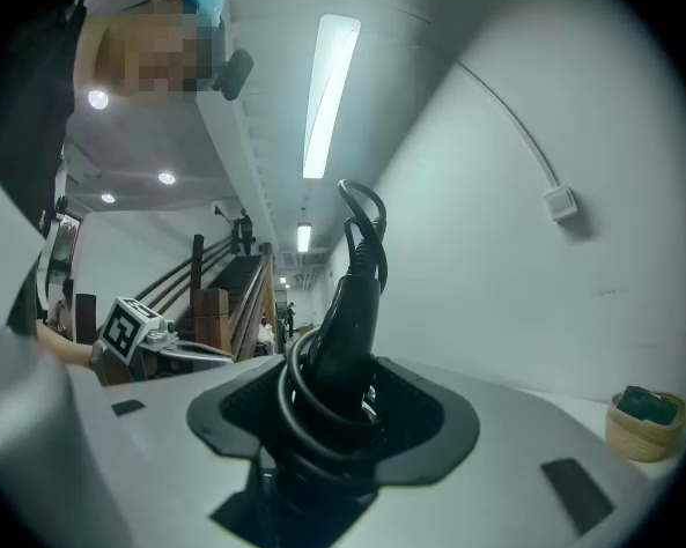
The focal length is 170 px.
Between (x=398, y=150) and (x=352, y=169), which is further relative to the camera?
(x=352, y=169)

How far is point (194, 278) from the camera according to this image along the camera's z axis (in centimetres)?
274.9

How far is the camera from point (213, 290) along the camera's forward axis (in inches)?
34.09

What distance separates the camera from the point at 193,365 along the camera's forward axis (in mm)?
173

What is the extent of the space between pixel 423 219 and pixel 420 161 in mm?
373

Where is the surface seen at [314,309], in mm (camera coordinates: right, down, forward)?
(-947, 1162, 5613)

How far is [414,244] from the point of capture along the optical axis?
1.109 m

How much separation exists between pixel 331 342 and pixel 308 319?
5.785m

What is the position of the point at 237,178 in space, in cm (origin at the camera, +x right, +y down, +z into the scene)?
(-107.5, -99.6, 150.0)

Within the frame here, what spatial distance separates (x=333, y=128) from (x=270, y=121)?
2.185 ft

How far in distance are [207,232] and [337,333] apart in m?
4.671

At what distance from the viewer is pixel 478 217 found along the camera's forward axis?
2.098 ft

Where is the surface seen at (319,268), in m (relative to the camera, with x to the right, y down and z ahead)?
(-0.637, -0.146, 4.777)

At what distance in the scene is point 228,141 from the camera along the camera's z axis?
3.435 feet

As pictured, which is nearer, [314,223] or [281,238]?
[314,223]

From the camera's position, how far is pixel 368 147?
5.099ft

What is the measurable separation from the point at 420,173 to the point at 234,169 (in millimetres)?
1623

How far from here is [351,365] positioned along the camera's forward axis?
88 millimetres

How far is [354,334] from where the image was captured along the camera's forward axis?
0.090m

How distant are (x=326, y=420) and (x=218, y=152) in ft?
6.080

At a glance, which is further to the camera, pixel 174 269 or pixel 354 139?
pixel 174 269

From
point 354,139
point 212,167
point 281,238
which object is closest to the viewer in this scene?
point 354,139

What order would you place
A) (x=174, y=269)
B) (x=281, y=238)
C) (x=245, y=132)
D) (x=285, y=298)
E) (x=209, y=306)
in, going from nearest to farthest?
(x=209, y=306) < (x=245, y=132) < (x=174, y=269) < (x=281, y=238) < (x=285, y=298)
